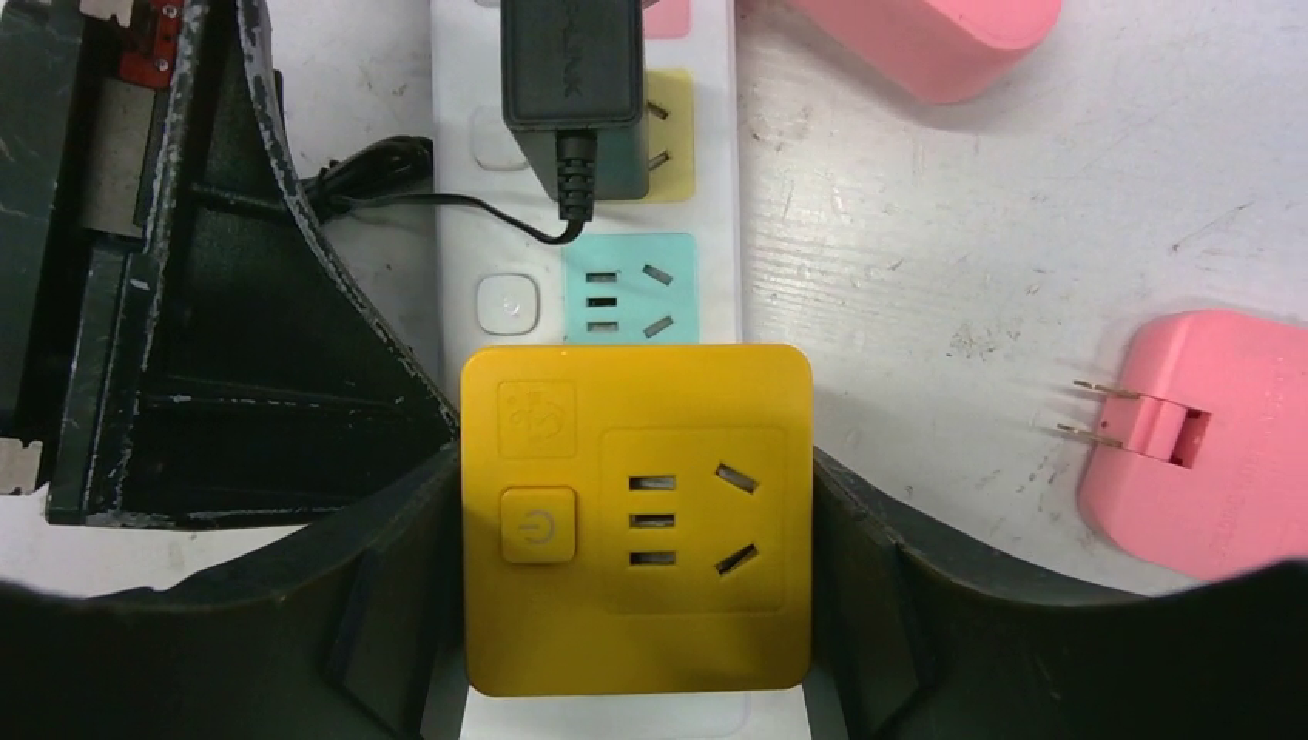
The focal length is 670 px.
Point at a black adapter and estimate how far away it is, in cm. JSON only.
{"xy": [573, 70], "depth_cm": 12.2}
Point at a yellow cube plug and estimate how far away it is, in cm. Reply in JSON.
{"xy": [636, 517], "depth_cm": 11.0}
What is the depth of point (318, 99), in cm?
22.8
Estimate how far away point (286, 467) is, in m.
0.133
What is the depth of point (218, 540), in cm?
24.0
